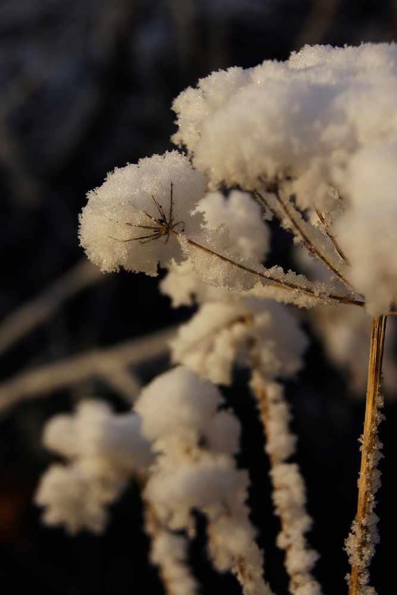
If I'm looking through this camera, how far away is the snow cap on plant at x=141, y=213 (millimeters)?
Answer:
106 millimeters
Is the frosted twig at x=299, y=229 farther from the camera than pixel x=222, y=503, or is it the other way around?
Answer:
pixel x=222, y=503
Calculate the distance from the frosted twig at x=299, y=229 to the thin twig at x=331, y=237. Answer in millimeters.
Answer:
9 millimeters
how far away is the snow cap on plant at x=141, y=213 from the radiating plant spokes at x=159, y=222
Answer in millimeters.
Answer:
3 millimeters
What's the distance to pixel x=305, y=156 from the camera position (millimeters)?
Answer:
90 millimeters
What distance separates the thin twig at x=331, y=237 from the camera (millimeters)?
Answer:
108 millimeters
Tell me the distance from the viewpoint to the radiating plant spokes. Answer in millimeters.
Answer:
107 millimeters
